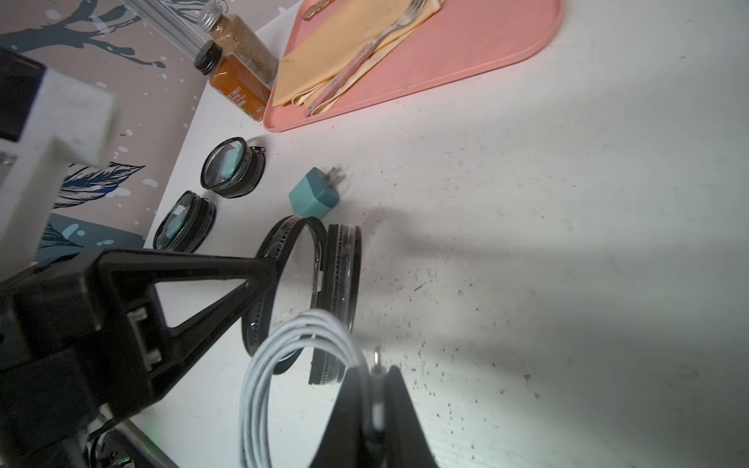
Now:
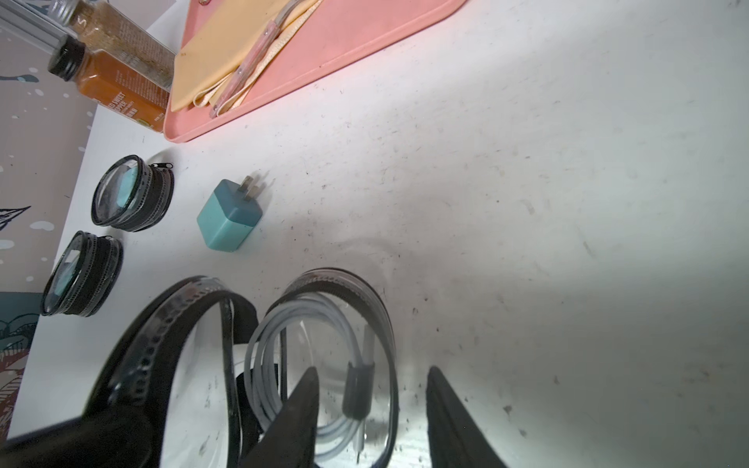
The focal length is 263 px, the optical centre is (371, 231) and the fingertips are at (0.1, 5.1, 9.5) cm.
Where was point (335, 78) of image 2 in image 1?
[416, 98]
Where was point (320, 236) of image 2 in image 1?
[387, 223]
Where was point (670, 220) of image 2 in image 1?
[686, 251]
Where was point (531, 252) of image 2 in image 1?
[565, 261]
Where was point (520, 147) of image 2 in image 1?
[568, 176]
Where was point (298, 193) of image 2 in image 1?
[372, 186]
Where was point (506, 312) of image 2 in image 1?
[537, 304]
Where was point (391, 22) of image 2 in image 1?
[470, 59]
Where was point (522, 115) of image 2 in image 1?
[574, 150]
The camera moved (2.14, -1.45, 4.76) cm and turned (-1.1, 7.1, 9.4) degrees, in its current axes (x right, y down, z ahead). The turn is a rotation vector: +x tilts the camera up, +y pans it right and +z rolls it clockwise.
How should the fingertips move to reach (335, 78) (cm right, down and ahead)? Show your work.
Same point in image 1: (416, 98)
Lens distortion: small
With the camera's turn undone = (416, 98) rotated by (1.1, -7.1, -9.4) degrees = (361, 90)
Parallax in x = 361 - 335 = 26 px
Pixels from centre = 361 - 371 = -10 px
Depth = (focal length · move right - pixels from centre · move ahead) / parallax = (263 · 2.14 - (-10) · 4.76) / 26 = (562.82 - (-47.6)) / 26 = 610.42 / 26 = 23.5 cm
Right of the camera ≈ -3.2 cm
Down from the camera ≈ -12.7 cm
Offset = (right, down, depth) - fingertips = (-3.2, -12.7, 23.5) - (0.1, 5.1, 9.5) = (-3.3, -17.8, 14.0) cm
Between the fingers? no
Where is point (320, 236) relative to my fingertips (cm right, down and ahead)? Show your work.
Same point in image 1: (387, 223)
Lens distortion: small
With the camera's turn undone = (387, 223) rotated by (1.1, -7.1, -9.4) degrees = (353, 218)
Parallax in x = 353 - 320 = 33 px
Pixels from centre = 353 - 371 = -18 px
Depth = (focal length · move right - pixels from centre · move ahead) / parallax = (263 · 2.14 - (-18) · 4.76) / 33 = (562.82 - (-85.68)) / 33 = 648.5 / 33 = 19.7 cm
Right of the camera = (x - centre x) · depth / focal length = (320 - 371) · 19.7 / 263 = -3.8 cm
Down from the camera = (y - centre y) · depth / focal length = (236 - 231) · 19.7 / 263 = 0.4 cm
Offset = (right, down, depth) - fingertips = (-3.8, 0.4, 19.7) - (0.1, 5.1, 9.5) = (-3.9, -4.7, 10.2) cm
Between the fingers? no
